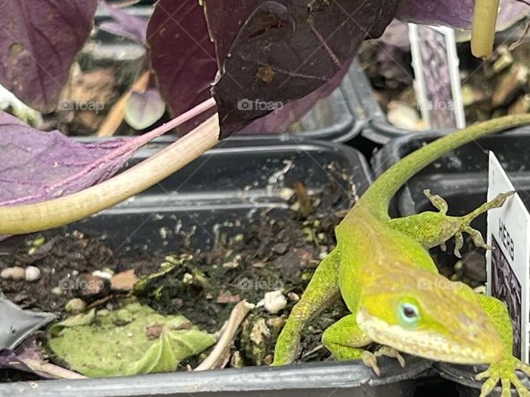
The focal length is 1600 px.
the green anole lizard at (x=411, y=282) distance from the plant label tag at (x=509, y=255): 2.9 centimeters
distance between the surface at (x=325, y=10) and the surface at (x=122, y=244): 15.1 centimeters
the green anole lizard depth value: 42.8 centimeters
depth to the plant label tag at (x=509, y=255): 41.5 centimeters
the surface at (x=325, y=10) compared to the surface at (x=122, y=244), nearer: The surface at (x=325, y=10)
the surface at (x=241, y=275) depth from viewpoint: 48.9 centimeters
